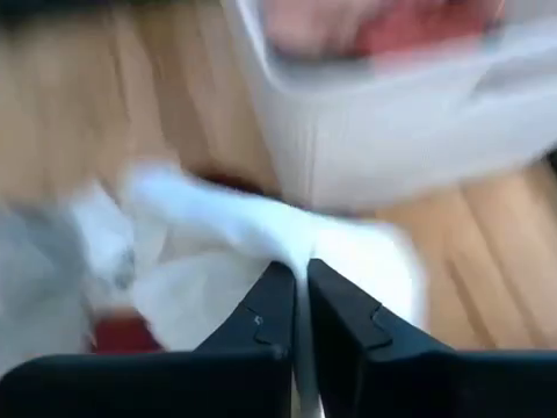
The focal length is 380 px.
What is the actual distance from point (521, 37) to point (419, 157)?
0.109m

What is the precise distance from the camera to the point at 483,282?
34.1 centimetres

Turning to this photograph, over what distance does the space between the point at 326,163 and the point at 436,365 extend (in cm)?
19.2

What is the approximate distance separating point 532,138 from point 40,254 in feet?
1.344

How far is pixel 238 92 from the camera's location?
1.381 ft

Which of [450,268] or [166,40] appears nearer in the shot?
[450,268]

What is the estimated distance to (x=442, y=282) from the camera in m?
0.342

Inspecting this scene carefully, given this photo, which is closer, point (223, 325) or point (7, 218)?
point (223, 325)

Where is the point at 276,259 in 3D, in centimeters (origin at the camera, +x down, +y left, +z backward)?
(1.4, 0.1, -10.6)

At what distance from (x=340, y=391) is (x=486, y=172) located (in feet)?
1.167

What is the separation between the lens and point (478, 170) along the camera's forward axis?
34.7 cm

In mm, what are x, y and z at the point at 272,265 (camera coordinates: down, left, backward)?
(15, 2, -99)

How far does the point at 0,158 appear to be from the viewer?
0.394 meters

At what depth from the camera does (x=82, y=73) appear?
1.422 ft

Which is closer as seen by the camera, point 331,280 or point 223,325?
point 223,325

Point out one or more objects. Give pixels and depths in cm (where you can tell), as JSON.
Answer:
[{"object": "basket wall", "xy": [402, 128], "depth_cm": 20.9}, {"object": "white garment", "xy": [229, 244]}]

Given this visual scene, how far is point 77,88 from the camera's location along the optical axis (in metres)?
0.426

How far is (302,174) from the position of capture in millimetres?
243
